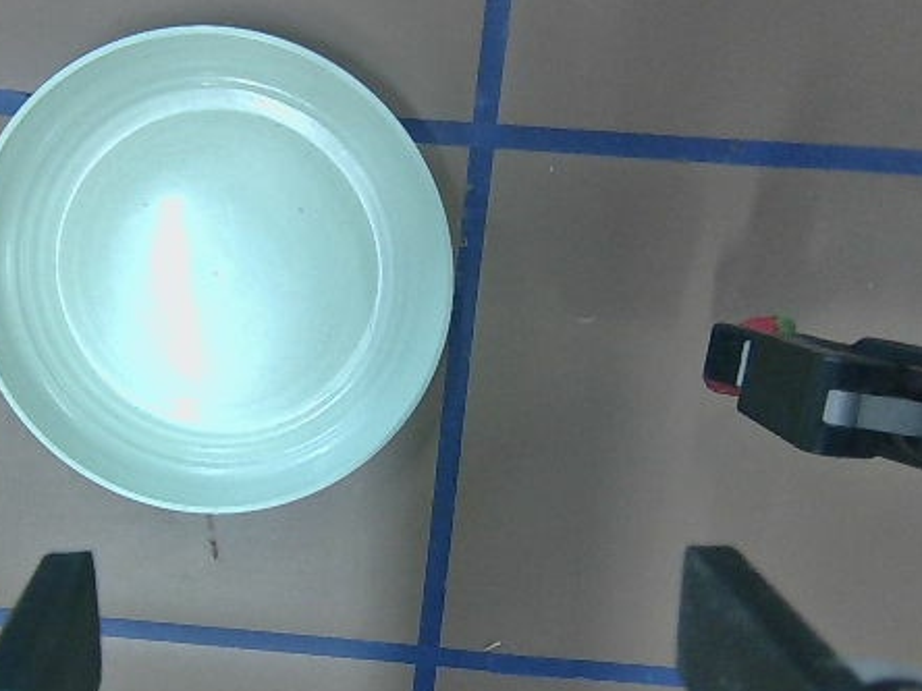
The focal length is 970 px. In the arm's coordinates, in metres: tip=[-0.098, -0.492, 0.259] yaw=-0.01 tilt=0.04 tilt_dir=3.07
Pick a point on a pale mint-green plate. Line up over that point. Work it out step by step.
Pale mint-green plate: pixel (210, 258)
Spot straight below the gripper: (384, 308)
Gap right in the image ~ -0.073 m
Gap up in the image ~ 0.021 m
Image right, in the arm's axes = (cos(yaw), sin(yaw)) = (cos(-0.01), sin(-0.01)) = (1.000, -0.010)
Image up, in the arm's axes = (-sin(yaw), cos(yaw)) = (0.010, 1.000)
Move = gap right * image right + gap up * image up = -0.073 * (1.000, -0.010) + 0.021 * (0.010, 1.000) = (-0.073, 0.022) m
Target = tip + move = (-0.098, -0.492) + (-0.073, 0.022) = (-0.171, -0.470) m
Distance to move = sqrt((-0.073)**2 + 0.022**2) = 0.076 m
Lined up to begin with (within 0.02 m)? 0.076 >= 0.02, so no
